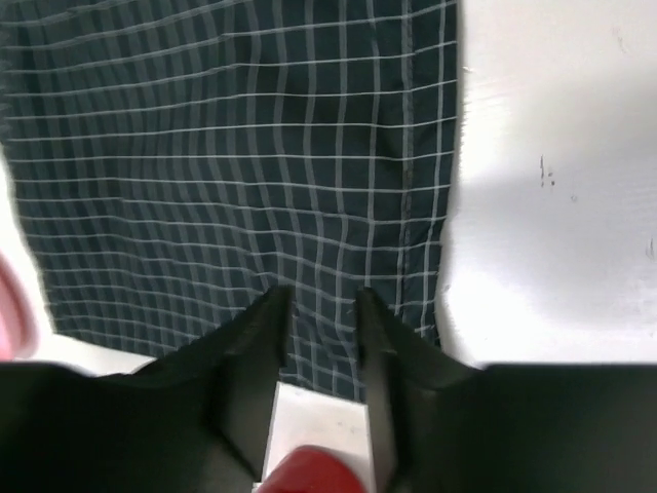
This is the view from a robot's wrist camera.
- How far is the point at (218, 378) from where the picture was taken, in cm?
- Its depth is about 7 cm.
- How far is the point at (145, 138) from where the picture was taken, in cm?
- Its depth is about 28 cm.
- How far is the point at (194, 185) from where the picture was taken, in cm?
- Its depth is about 27 cm.
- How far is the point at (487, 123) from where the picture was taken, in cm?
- Its depth is about 18 cm.
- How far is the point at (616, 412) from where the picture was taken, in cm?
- Its depth is about 3 cm.
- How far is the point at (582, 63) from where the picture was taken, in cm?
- Its depth is about 16 cm.
